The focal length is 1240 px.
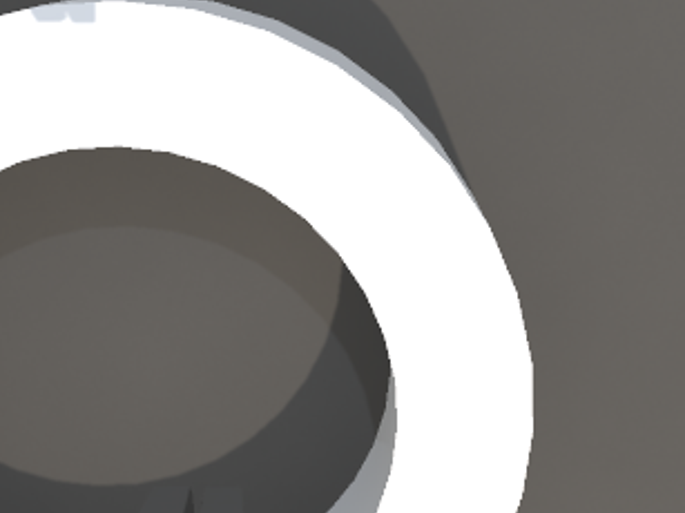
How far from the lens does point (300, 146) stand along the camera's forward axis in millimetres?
162

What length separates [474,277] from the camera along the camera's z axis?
16.6 cm

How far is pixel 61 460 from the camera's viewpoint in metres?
0.199

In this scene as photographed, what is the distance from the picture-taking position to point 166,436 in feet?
0.648

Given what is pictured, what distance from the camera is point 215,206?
0.188 metres

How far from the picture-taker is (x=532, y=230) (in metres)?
0.189

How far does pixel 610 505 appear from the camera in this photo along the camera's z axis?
0.657 ft

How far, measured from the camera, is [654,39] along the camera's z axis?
183mm

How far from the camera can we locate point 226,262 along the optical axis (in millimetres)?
191
